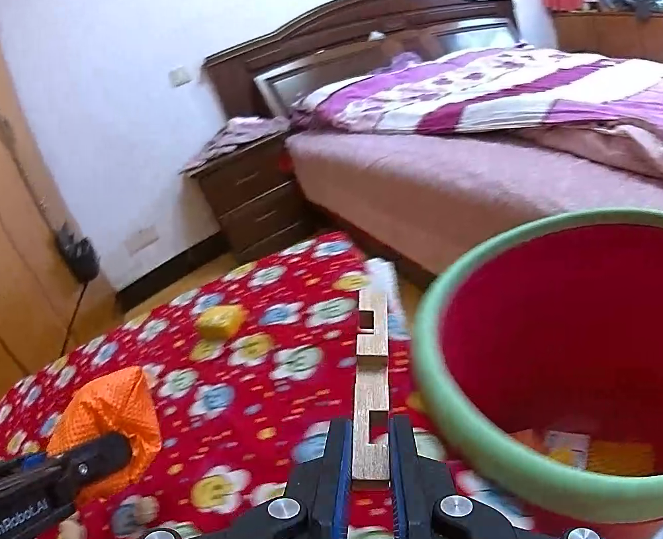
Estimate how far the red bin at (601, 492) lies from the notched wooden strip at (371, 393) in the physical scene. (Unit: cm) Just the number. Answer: 11
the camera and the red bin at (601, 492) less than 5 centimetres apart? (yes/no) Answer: No.
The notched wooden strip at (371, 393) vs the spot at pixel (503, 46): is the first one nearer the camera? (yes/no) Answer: Yes.
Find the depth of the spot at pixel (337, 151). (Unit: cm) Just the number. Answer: 135
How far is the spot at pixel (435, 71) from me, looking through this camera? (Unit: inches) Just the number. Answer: 70
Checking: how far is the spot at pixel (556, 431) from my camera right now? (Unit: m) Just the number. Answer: 0.36
